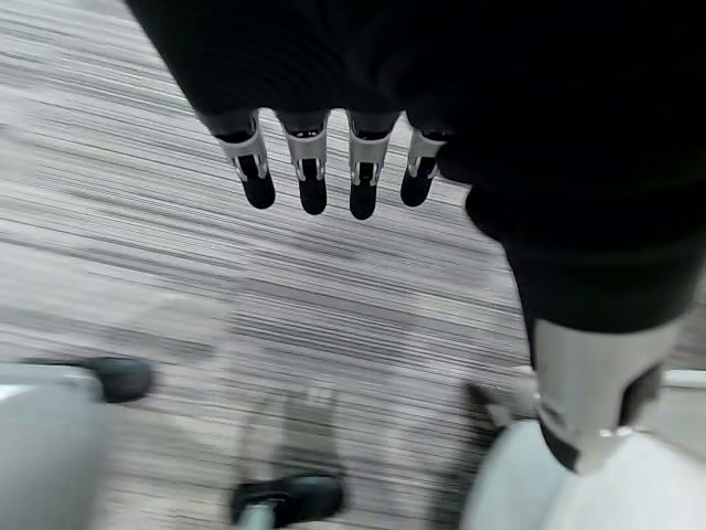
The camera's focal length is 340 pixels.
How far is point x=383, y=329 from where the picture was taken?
61.0 cm

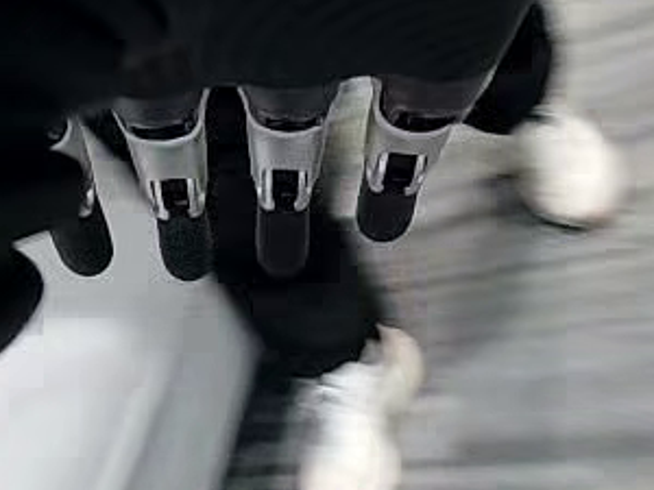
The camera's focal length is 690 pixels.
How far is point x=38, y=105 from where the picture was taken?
5.1 cm

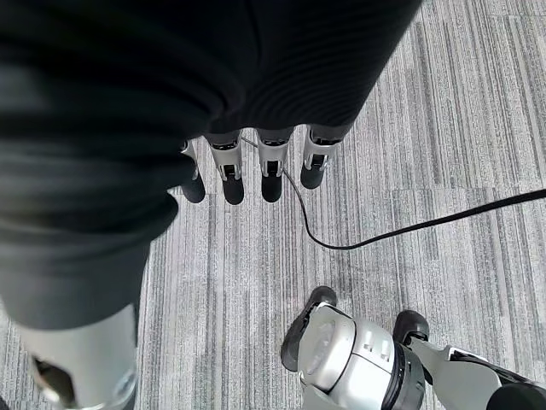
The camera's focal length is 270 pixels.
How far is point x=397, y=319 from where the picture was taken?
59.5 cm

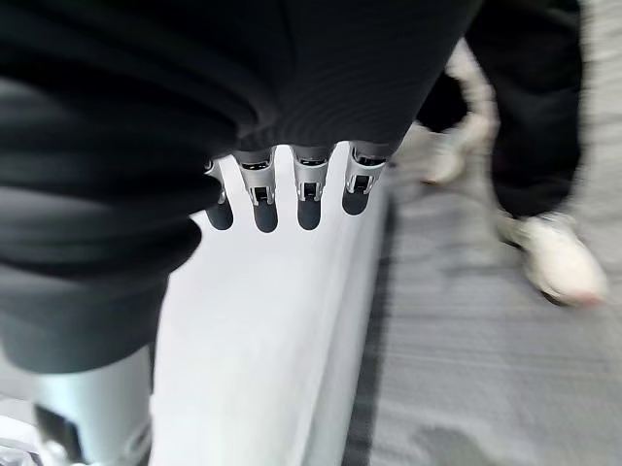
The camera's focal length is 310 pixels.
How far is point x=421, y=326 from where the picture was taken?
60.8 cm

